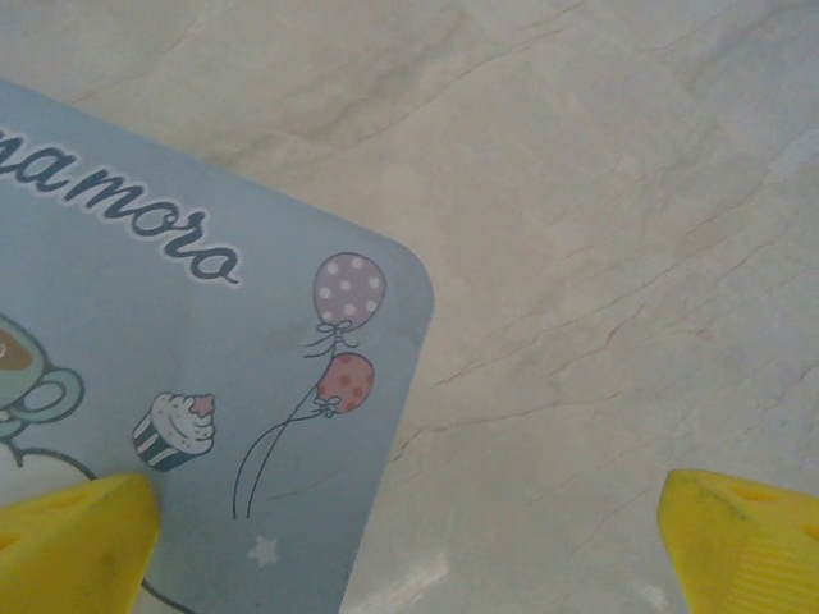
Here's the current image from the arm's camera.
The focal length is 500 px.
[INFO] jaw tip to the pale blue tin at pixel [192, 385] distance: 48 mm
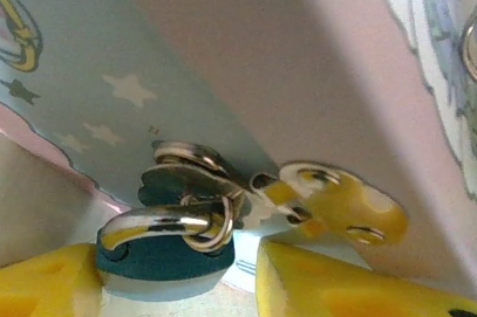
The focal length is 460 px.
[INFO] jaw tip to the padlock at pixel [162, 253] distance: 14 mm
